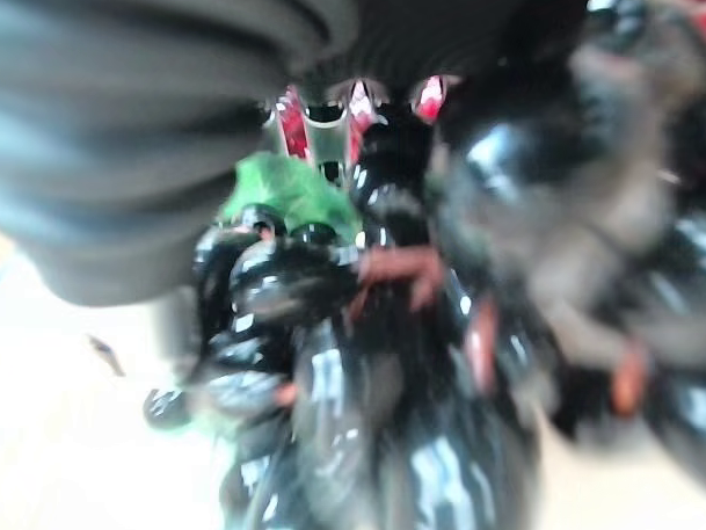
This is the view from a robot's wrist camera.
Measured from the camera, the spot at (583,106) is 7.4 cm away.
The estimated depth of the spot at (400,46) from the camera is 6.8 cm.
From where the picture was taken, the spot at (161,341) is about 7.4 cm away.
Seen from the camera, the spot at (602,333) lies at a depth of 8.9 cm.
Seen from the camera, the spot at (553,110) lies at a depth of 7.6 cm.
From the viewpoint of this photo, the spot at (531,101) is 7.7 cm away.
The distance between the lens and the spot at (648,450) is 9.2 cm.
